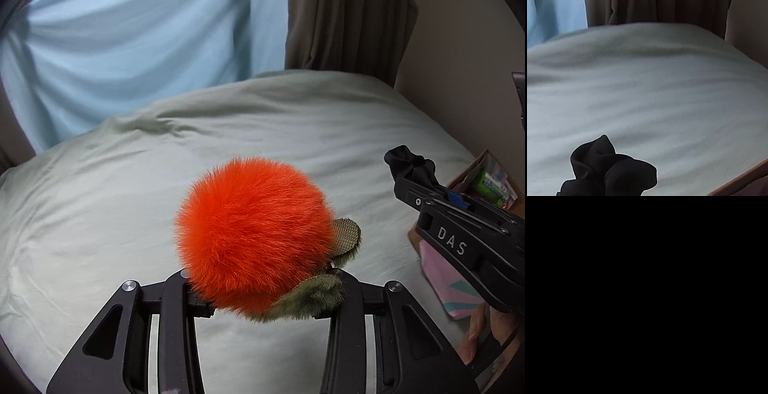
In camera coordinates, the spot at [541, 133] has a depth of 274 millimeters.
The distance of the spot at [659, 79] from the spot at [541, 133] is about 239 millimeters.
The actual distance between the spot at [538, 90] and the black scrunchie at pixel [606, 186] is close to 328 millimeters.
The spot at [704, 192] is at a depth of 222 millimeters.
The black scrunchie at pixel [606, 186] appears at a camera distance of 97 millimeters.
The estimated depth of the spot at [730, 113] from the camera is 345 millimeters.
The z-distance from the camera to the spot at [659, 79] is 409 millimeters.
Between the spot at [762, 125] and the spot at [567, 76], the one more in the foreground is the spot at [762, 125].
